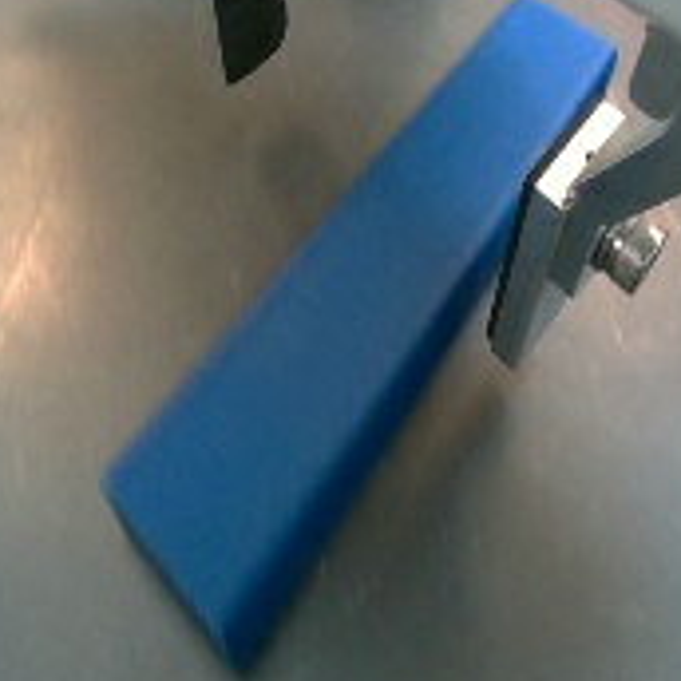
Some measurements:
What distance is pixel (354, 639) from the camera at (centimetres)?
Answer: 12 cm
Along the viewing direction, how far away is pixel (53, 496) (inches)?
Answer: 5 in
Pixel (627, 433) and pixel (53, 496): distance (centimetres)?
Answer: 12 cm
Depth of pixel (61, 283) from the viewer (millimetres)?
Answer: 153 mm
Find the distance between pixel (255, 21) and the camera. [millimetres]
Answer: 153 mm
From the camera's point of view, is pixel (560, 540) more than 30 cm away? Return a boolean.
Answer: false
